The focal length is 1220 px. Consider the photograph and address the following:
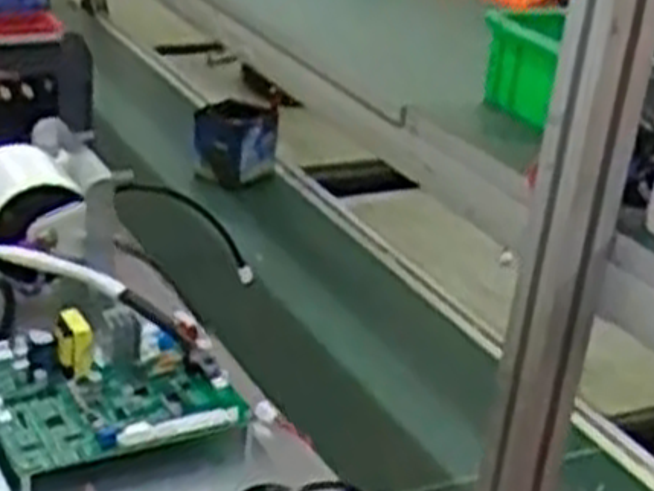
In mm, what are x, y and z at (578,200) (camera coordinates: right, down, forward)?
(160, -29, 796)

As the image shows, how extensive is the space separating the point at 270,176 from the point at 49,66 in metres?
0.960

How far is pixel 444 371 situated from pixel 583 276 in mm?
1029

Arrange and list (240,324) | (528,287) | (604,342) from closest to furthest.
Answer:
(528,287) < (240,324) < (604,342)

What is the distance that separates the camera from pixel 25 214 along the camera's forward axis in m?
0.820

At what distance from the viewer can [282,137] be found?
1.960 meters

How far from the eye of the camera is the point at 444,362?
183.8 cm

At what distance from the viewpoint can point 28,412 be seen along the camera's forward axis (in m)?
0.727

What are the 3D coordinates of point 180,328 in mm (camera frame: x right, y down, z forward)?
(-94, 53, 779)

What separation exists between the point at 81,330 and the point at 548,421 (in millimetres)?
335

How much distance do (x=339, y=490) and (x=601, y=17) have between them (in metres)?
0.321

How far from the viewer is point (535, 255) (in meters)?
0.814

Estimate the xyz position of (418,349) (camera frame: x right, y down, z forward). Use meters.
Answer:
(0.138, 0.158, 1.868)

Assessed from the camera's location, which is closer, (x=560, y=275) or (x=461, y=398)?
(x=560, y=275)

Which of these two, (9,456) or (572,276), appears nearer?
(9,456)

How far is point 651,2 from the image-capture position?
749mm

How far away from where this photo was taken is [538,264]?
816 millimetres

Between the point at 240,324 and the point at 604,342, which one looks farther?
the point at 604,342

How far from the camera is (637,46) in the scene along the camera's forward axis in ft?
2.482

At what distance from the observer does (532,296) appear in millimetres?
828

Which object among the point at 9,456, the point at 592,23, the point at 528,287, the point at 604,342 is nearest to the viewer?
the point at 9,456

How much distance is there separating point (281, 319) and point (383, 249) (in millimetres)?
639

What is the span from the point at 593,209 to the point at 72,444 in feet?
1.188
